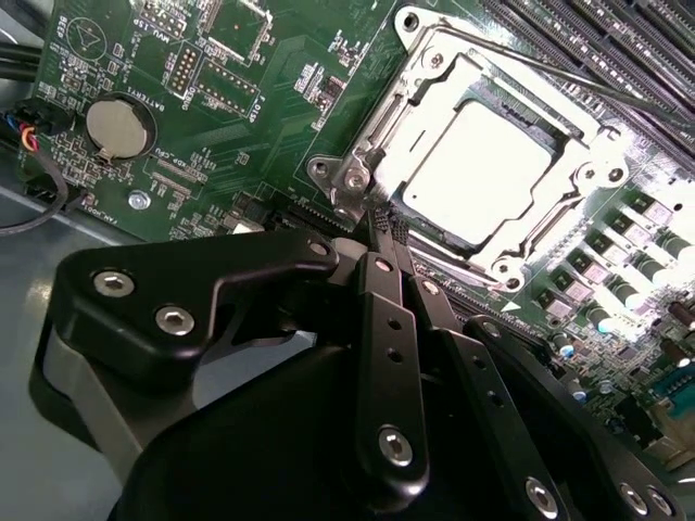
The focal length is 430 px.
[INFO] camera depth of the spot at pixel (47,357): 3.0 in.
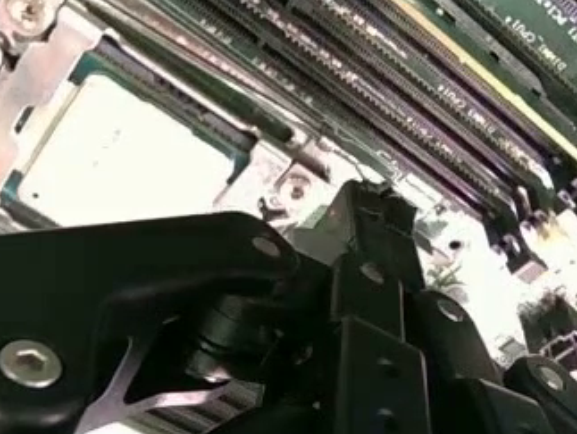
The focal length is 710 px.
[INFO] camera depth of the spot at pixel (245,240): 4.5 in.
